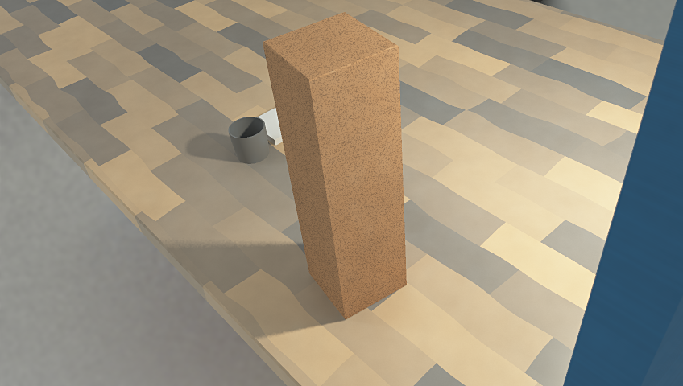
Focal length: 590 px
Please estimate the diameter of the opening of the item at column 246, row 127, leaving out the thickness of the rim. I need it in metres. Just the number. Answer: 0.043
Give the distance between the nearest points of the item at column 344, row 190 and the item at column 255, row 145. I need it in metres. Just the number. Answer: 0.194
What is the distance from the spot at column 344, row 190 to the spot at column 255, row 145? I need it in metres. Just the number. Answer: 0.295
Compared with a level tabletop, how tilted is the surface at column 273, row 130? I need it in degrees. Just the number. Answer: 0
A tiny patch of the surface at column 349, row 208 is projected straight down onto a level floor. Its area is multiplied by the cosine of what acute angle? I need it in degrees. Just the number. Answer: 90
